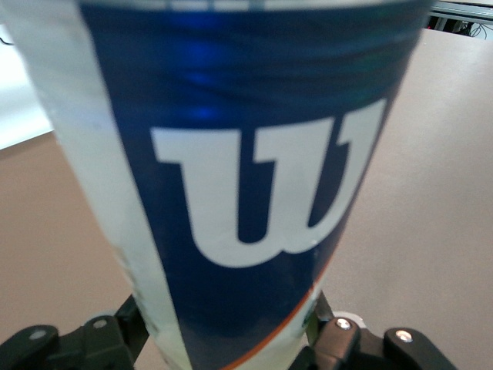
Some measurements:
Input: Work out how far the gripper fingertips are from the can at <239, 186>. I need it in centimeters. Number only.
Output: 12.1
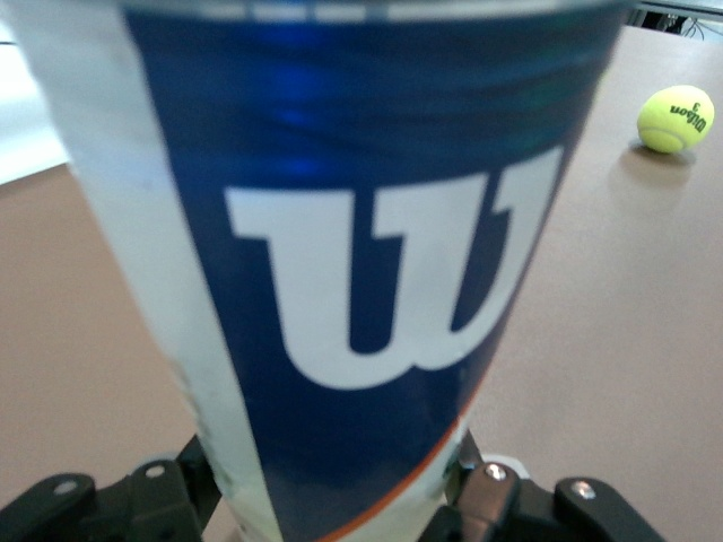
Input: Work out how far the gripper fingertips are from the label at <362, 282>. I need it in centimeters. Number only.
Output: 12.0
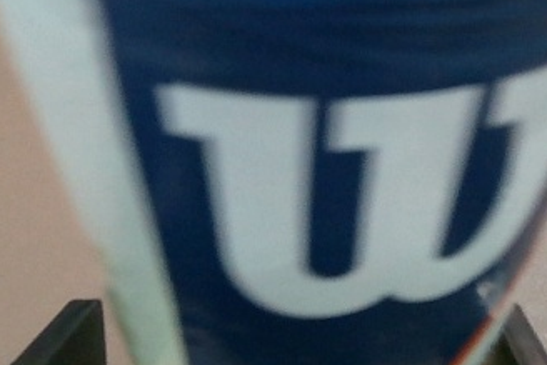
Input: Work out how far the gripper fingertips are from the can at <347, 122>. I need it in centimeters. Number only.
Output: 8.6
